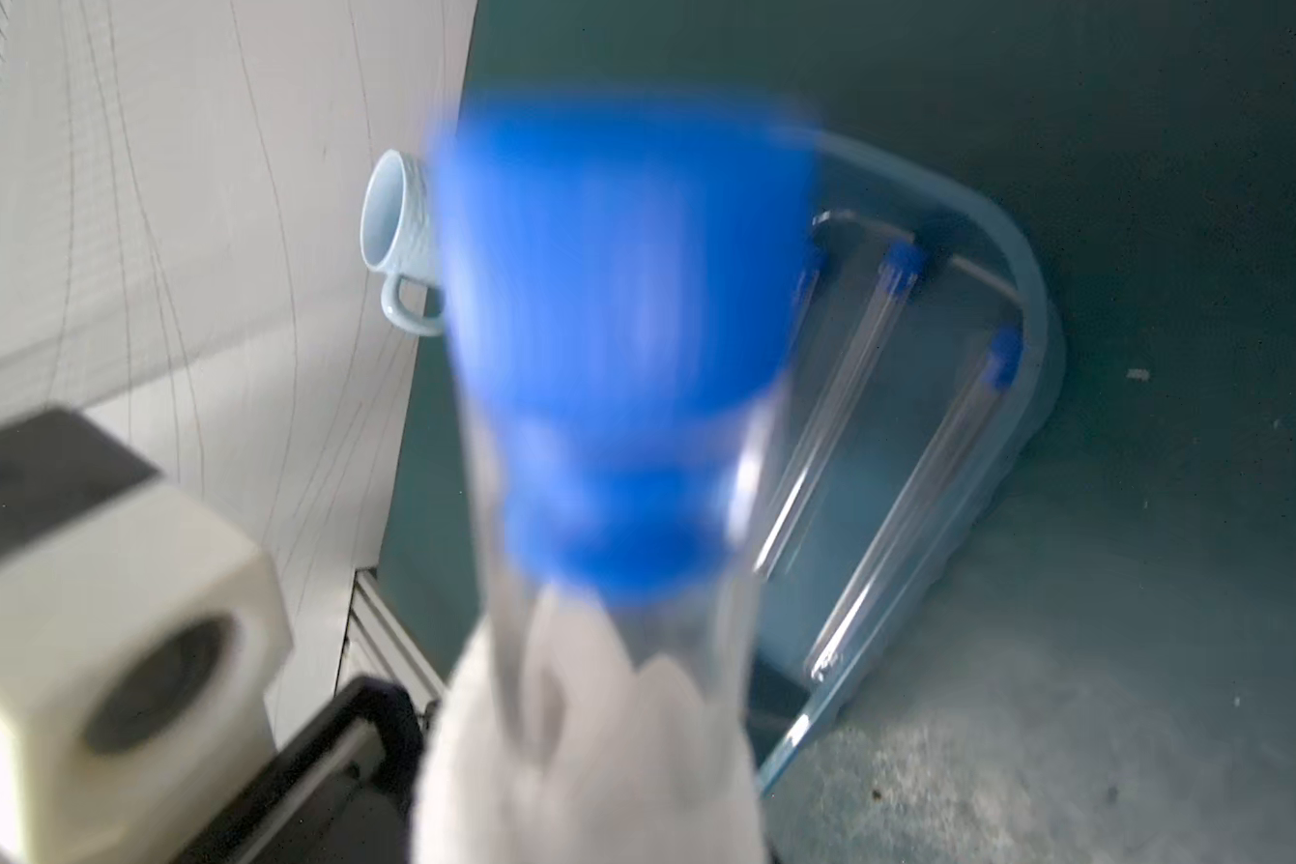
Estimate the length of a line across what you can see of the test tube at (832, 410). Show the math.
Actual size: about 15.7 cm
Edges: (755, 572), (913, 243)
Size in pixels = sqrt((913 - 755)^2 + (572 - 243)^2) = 365 px
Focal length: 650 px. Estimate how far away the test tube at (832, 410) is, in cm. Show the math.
Depth = focal length * actual size / size in pixels = 650 * 15.7 / 365 = 28.0 cm
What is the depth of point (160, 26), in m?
0.513
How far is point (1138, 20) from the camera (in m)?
0.228
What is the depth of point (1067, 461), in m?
0.228
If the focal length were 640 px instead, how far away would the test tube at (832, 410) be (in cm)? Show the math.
Depth = focal length * actual size / size in pixels = 640 * 15.7 / 365 = 27.5 cm
